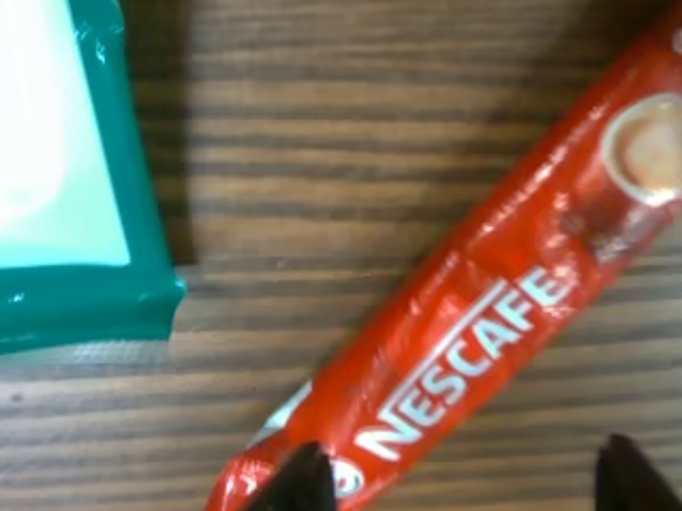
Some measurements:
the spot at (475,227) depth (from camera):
11.0 centimetres
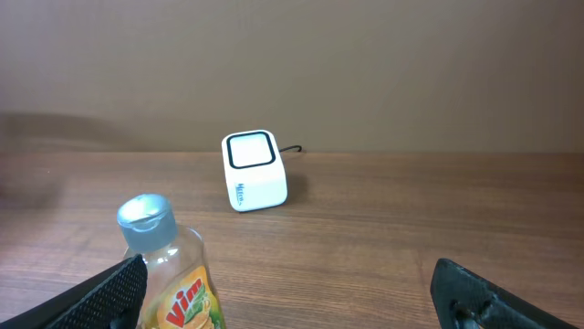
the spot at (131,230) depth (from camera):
17.2 centimetres
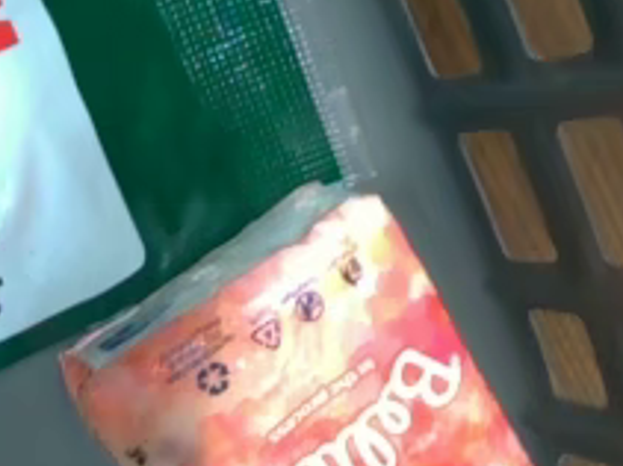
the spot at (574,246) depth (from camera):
15.4 centimetres
